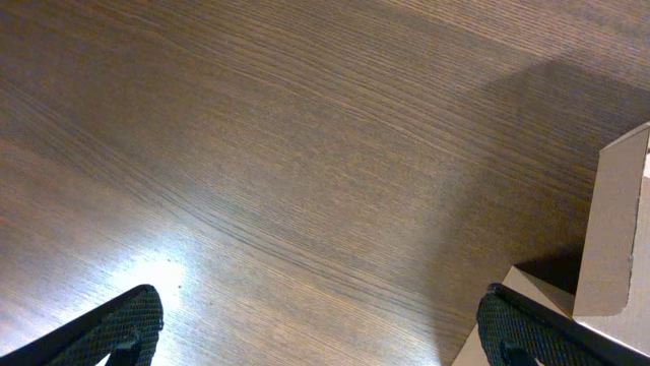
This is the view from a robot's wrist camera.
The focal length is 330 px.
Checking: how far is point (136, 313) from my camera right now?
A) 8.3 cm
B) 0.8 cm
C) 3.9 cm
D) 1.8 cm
A

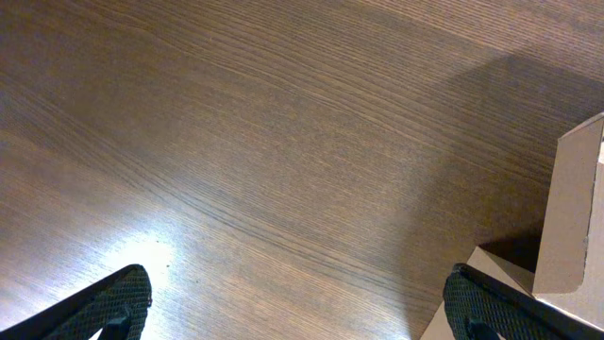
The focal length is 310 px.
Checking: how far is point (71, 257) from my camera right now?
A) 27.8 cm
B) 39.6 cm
B

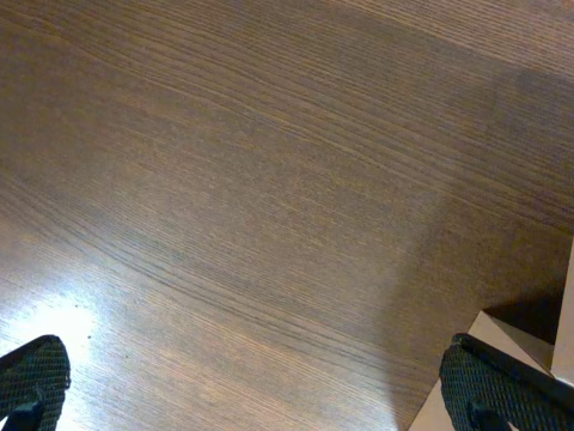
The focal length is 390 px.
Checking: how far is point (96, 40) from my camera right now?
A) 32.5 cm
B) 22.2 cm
A

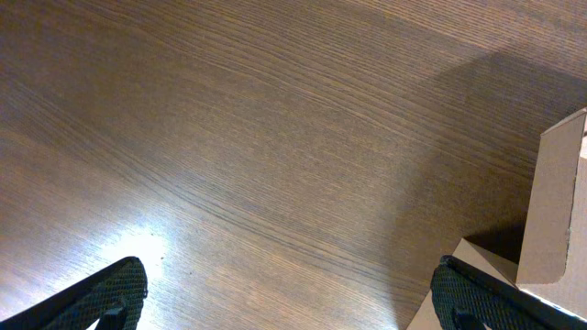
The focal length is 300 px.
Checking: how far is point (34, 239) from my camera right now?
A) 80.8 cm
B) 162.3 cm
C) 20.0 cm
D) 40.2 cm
D

